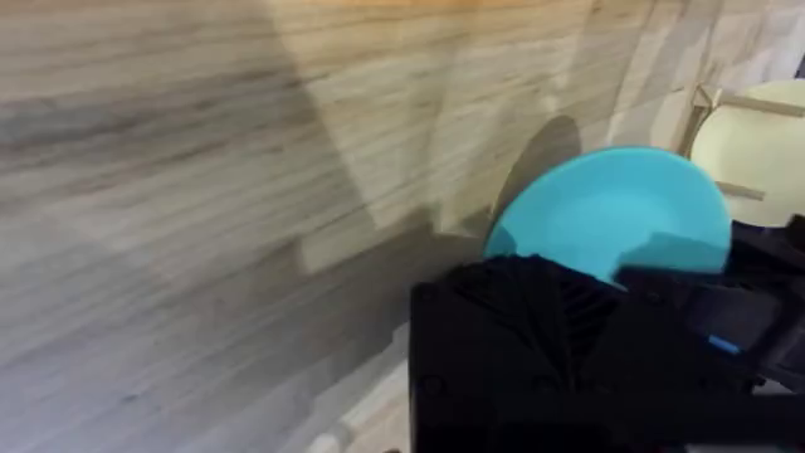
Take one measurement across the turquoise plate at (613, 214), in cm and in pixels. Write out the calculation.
Physical span ~ 10.2 cm
Edges: (501, 215), (728, 215)
Apparent span = 728 - 501 = 227 px
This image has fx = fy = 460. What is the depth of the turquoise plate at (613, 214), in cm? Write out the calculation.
Distance = focal length * physical span / apparent span = 460 * 10.2 / 227 = 20.7 cm
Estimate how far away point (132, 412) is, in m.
0.108
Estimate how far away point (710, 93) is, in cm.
36.5
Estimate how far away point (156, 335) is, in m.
0.105
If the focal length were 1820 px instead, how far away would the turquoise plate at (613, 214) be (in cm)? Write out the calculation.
Distance = focal length * physical span / apparent span = 1820 * 10.2 / 227 = 81.8 cm
